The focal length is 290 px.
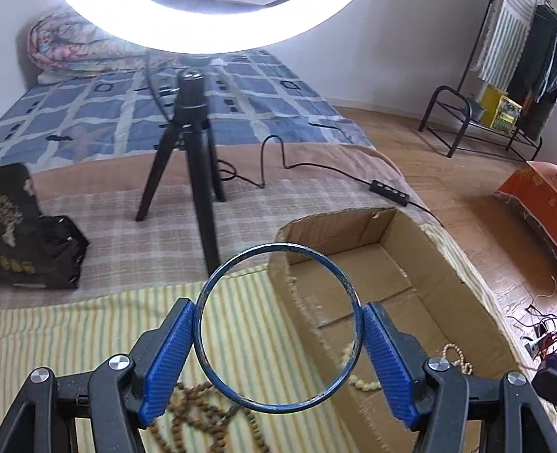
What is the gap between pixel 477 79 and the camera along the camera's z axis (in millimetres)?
1514

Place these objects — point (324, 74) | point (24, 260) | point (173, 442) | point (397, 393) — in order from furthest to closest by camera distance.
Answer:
point (324, 74) → point (24, 260) → point (173, 442) → point (397, 393)

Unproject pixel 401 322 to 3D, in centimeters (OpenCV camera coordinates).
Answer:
(13.3, 10.3, 28.4)

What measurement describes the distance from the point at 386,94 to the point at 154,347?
6.698 ft

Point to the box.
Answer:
[456,290]

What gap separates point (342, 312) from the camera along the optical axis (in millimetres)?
280

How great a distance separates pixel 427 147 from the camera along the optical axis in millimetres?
1559

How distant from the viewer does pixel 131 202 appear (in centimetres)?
35.0

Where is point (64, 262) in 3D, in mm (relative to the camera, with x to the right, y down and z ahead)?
(-212, 35, 233)

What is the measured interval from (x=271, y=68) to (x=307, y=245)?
3.106ft

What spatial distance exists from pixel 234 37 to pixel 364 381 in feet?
1.001

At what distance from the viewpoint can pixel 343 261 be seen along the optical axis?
1.093 feet

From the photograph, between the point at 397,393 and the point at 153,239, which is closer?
the point at 397,393

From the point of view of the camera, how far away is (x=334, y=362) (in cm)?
18.5

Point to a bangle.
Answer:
[279,330]

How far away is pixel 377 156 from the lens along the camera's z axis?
1.885 feet

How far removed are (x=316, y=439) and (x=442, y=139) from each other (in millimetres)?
1870

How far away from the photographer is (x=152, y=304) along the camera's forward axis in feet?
0.825

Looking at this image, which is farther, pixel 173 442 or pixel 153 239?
pixel 153 239
